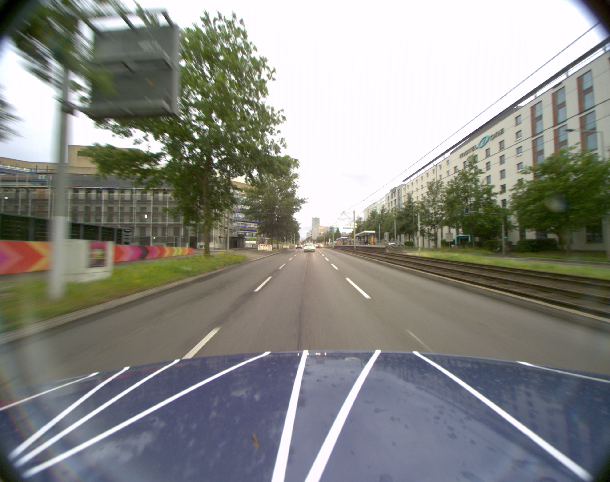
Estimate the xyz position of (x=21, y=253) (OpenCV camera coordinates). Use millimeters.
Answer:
(-11826, 425, 8892)

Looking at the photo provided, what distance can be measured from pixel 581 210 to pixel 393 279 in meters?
21.8

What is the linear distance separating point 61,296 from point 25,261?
22.4 feet

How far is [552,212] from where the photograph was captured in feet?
66.9

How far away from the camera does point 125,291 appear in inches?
247

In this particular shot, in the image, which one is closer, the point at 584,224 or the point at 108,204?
the point at 584,224

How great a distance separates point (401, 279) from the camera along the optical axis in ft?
29.2

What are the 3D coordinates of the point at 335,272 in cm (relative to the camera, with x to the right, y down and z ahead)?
(158, 153, 1141)

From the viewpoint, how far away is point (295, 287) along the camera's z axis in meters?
8.00

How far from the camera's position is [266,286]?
829 cm

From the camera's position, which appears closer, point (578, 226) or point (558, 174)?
point (558, 174)

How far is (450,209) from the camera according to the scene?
33.9m

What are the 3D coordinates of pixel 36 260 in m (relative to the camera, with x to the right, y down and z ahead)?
(-11.83, 0.75, 9.39)

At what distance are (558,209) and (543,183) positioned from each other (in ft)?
9.43

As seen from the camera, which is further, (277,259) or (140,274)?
(277,259)

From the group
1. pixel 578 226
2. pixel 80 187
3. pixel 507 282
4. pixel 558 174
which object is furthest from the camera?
pixel 80 187

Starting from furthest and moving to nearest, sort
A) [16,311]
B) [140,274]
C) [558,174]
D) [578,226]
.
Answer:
[578,226] > [558,174] > [140,274] > [16,311]

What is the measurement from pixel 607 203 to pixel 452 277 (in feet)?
62.5

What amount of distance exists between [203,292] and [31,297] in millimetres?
3817

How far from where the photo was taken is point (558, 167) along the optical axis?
21.0 meters

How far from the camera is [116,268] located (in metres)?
9.29

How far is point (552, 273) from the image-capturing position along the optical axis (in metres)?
10.4

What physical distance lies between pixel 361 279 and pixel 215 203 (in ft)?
36.0
